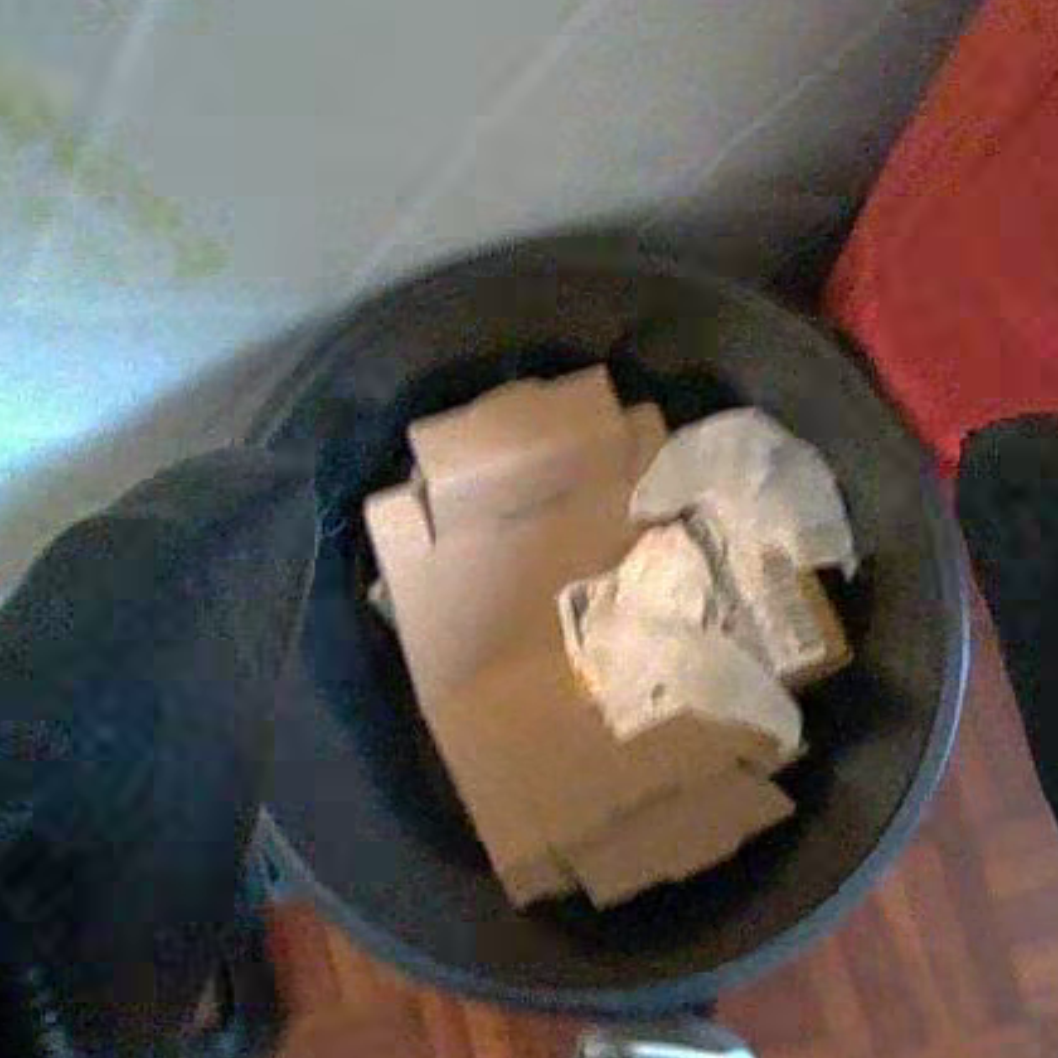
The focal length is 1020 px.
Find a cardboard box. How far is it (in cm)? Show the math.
Position in the image: (512, 510)
Edges: (484, 396), (651, 885)
Span in the image = √((651 - 484)² + (885 - 396)²) = 517 px
Real span ≈ 22.8 cm
Distance = focal length · real span / span in the image = 1020 · 22.8 / 517 = 45.0 cm
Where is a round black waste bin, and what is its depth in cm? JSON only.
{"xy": [756, 351], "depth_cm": 43.4}
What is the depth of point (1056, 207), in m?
0.272
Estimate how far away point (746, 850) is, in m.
0.453
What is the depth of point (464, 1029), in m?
0.642
